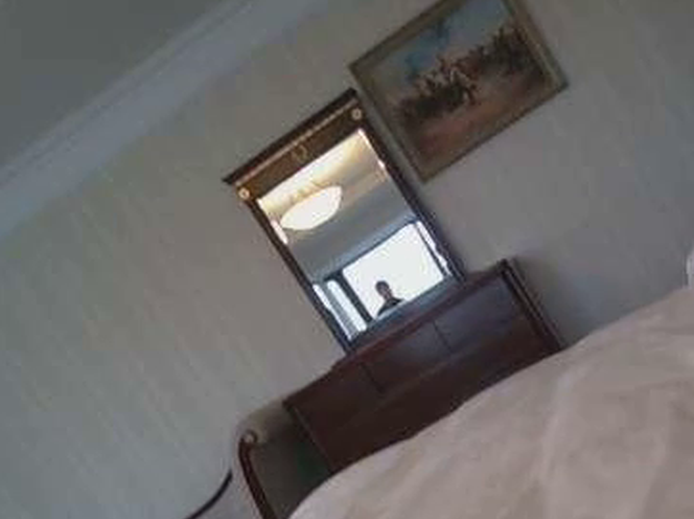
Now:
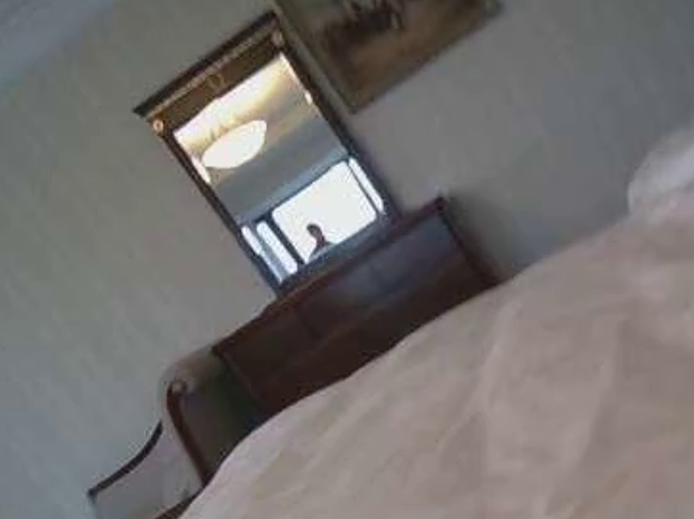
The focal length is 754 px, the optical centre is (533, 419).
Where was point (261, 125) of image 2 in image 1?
[337, 190]
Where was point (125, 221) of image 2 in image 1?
[209, 280]
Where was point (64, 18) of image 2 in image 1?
[166, 98]
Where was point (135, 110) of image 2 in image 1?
[224, 179]
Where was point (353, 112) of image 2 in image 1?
[424, 181]
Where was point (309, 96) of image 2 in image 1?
[383, 165]
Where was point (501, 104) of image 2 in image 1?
[565, 173]
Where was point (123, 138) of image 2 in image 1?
[211, 203]
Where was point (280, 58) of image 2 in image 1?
[358, 131]
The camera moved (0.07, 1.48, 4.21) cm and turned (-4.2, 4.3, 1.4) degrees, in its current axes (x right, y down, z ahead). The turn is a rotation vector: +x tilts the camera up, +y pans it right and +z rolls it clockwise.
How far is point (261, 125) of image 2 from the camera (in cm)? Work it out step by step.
Same point in image 1: (337, 190)
Lens distortion: small
With the camera's turn undone = (337, 190) rotated by (4.2, -4.3, -1.4) degrees = (263, 128)
Disparity in y = 128 - 125 = 3 px, too small to triangulate
Estimated depth: about 330.2 cm
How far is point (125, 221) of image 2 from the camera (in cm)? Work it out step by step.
Same point in image 1: (209, 280)
Lens distortion: small
With the camera's turn undone = (209, 280) rotated by (4.2, -4.3, -1.4) degrees = (129, 225)
Disparity in x = 129 - 125 = 4 px, too small to triangulate
Estimated depth: about 341.5 cm
